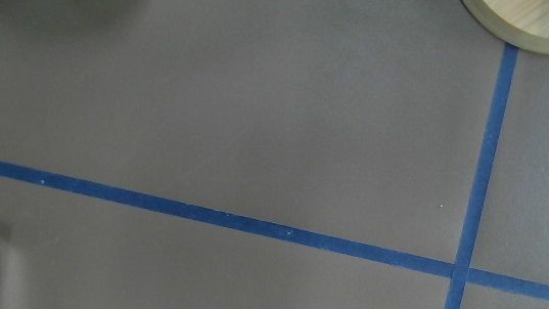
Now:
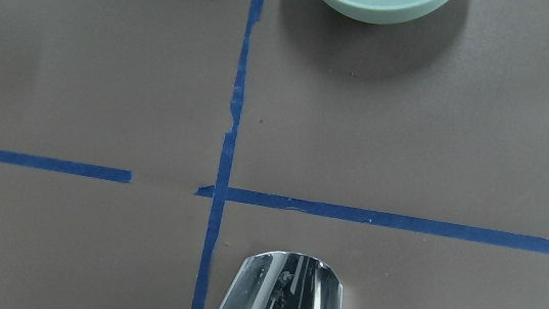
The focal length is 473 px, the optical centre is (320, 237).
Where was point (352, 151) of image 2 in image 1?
[29, 107]
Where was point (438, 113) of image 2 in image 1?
[120, 73]
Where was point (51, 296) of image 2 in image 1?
out of view
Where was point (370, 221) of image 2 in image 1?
[43, 182]
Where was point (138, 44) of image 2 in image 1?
out of view
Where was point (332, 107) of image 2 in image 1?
[12, 59]
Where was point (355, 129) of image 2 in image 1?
[34, 84]
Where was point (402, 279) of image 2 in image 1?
[72, 245]
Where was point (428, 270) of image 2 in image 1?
[99, 237]
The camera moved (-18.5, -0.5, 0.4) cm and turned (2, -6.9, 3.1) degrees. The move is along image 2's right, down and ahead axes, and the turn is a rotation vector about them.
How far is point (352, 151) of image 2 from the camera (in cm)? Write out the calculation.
In image 1: (29, 107)
Lens distortion: small
Without the rotation = (29, 107) rotated by (-2, 6.9, -3.1) degrees = (99, 145)
Disparity in x = 99 − 352 = -253 px
Pixels from centre = 99 − 320 = -221 px
Depth = (focal length × move right − pixels from centre × move ahead) / disparity = (473 × (-18.5) − (-221) × 0.4) / (-253) = (-8750.5 − (-88.4)) / (-253) = -8662.1 / (-253) = 34.2 cm
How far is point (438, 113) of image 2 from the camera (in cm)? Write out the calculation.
In image 1: (120, 73)
Lens distortion: small
Without the rotation = (120, 73) rotated by (-2, 6.9, -3.1) degrees = (178, 107)
Disparity in x = 178 − 438 = -260 px
Pixels from centre = 178 − 320 = -142 px
Depth = (focal length × move right − pixels from centre × move ahead) / disparity = (473 × (-18.5) − (-142) × 0.4) / (-260) = (-8750.5 − (-56.8)) / (-260) = -8693.7 / (-260) = 33.4 cm
